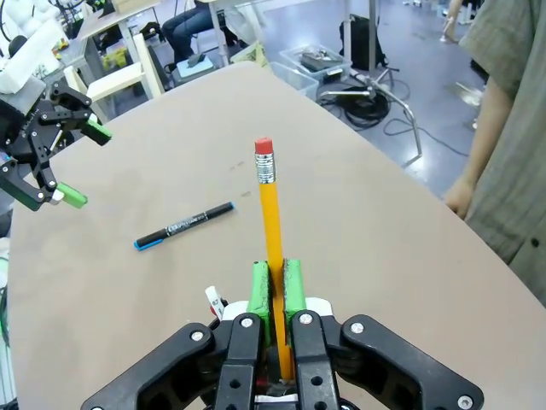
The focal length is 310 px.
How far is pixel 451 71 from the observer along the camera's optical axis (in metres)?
2.14

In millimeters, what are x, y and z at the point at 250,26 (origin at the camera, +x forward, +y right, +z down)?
(2249, -192, -1530)

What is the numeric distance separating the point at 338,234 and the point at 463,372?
19.7 centimetres

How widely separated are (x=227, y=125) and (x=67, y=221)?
0.979ft

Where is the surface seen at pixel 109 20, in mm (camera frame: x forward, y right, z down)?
(1469, -1019, -1184)

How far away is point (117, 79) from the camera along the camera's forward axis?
1204mm

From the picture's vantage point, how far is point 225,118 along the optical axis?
497 millimetres

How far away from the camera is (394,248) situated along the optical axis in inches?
12.24

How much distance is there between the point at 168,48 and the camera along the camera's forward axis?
299.3 centimetres

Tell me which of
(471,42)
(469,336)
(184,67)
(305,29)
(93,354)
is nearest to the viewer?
(469,336)

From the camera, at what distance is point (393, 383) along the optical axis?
76mm

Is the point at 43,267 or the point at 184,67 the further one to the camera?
the point at 184,67

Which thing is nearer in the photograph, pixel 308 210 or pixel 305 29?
pixel 308 210

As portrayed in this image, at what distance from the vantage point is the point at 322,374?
7.4 centimetres

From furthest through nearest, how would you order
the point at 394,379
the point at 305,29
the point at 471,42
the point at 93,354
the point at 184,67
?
1. the point at 305,29
2. the point at 184,67
3. the point at 471,42
4. the point at 93,354
5. the point at 394,379

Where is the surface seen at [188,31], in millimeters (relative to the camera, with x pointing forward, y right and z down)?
(2114, -682, -1438)

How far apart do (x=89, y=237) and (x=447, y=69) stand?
2789 millimetres

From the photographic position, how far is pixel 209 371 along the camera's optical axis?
3.56 inches

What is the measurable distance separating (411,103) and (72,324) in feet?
7.07

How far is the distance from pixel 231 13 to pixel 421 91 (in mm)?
1619

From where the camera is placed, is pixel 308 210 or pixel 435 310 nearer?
pixel 435 310

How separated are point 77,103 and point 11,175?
0.13 m

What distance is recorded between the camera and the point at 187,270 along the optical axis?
32.9 centimetres
